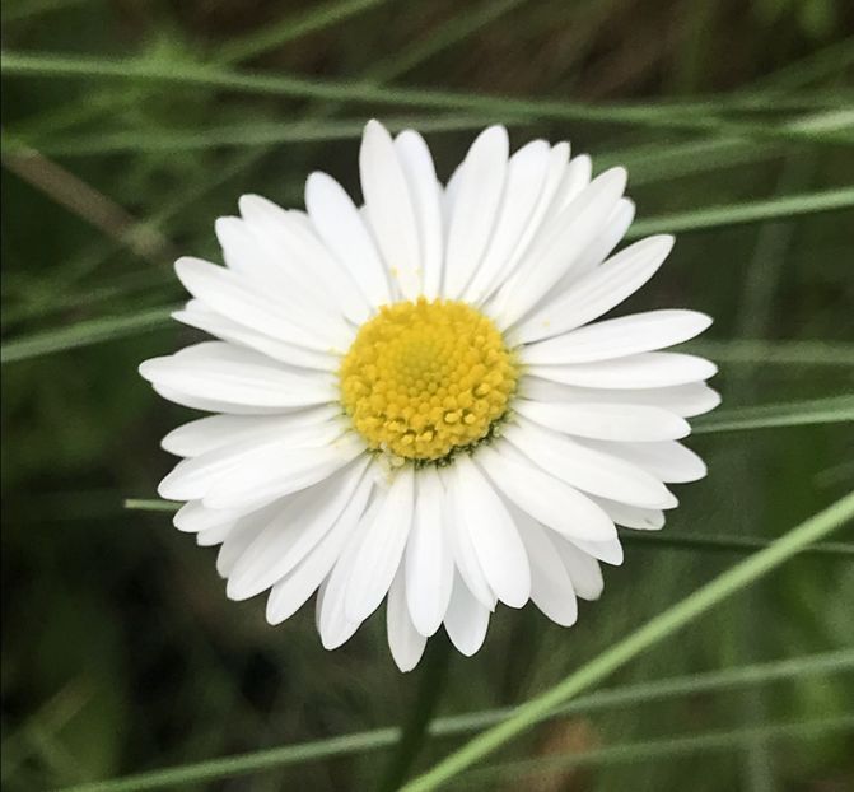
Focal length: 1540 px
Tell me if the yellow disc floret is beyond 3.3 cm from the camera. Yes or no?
yes
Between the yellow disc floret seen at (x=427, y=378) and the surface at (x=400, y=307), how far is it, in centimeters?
0.4 cm
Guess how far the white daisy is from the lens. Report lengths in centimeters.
6.4 cm
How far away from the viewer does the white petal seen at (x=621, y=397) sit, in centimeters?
6.1 cm
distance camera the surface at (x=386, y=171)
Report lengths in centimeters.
6.7 cm
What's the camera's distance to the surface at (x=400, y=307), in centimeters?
6.7 cm
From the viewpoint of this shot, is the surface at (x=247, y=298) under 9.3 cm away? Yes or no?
yes
